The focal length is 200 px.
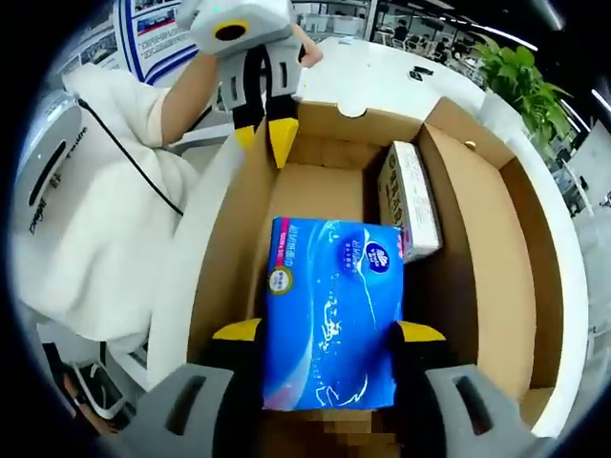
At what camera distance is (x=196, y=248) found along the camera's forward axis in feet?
0.620

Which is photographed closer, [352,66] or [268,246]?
[268,246]

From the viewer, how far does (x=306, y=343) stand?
99 millimetres

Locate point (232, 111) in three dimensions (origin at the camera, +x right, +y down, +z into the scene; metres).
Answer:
(-0.081, -0.112, 0.148)

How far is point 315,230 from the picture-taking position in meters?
0.131

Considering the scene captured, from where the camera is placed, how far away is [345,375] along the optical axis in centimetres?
9.1

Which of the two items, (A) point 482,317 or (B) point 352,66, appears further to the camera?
(B) point 352,66

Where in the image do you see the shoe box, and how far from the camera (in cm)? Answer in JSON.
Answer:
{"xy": [477, 229], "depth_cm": 11.4}

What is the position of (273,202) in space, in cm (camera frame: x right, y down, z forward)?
(-5.1, -3.3, 21.4)

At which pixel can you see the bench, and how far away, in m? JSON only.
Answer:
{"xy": [382, 91], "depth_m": 0.398}

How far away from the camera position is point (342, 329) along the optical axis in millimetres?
104

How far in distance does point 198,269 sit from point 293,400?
15.9cm

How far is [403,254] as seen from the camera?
0.468 ft

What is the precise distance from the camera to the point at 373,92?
38.6cm

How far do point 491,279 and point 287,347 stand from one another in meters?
0.138

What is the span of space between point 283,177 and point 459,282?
0.685ft

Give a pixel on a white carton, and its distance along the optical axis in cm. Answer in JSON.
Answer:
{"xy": [409, 198], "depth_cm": 14.8}

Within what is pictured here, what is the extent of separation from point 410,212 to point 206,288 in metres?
0.146

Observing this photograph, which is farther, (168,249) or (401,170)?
(168,249)

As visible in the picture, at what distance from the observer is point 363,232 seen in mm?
133
